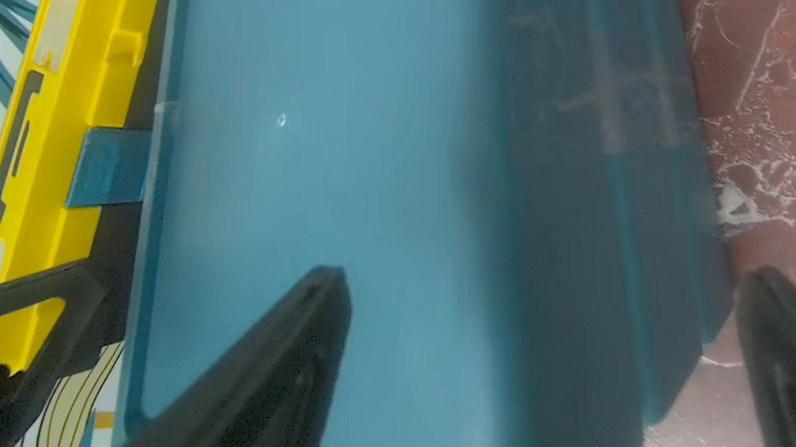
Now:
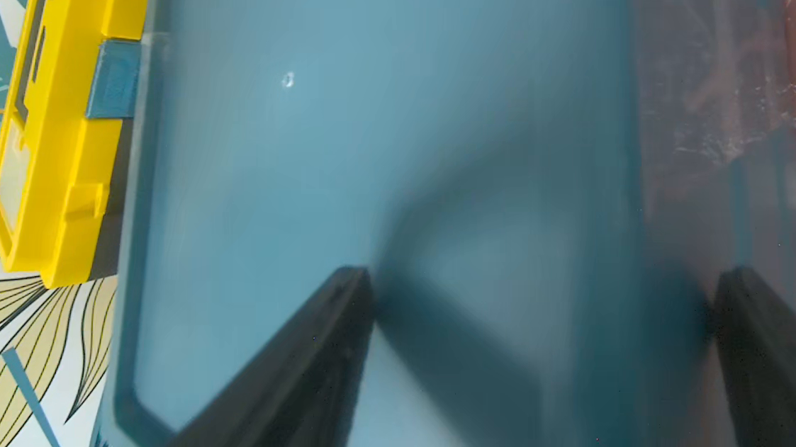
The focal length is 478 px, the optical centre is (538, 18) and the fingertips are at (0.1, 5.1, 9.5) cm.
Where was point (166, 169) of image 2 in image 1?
[172, 212]
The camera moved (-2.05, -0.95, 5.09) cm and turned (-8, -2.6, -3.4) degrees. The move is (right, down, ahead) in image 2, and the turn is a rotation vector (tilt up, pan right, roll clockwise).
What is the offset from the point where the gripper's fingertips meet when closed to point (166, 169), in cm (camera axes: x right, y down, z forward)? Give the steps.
Same point in image 1: (172, 212)
Lens distortion: small, but non-square pixels can throw off triangulation
Depth by eye ≈ 15.7 cm
Right of the camera ≈ -12.2 cm
Down from the camera ≈ 4.7 cm
From the fingertips = (right, down, depth) - fingertips = (-12.2, 4.7, 15.7) - (0.1, 5.1, 9.5) = (-12.3, -0.4, 6.2) cm
Would the fingertips close on that exact spot? no
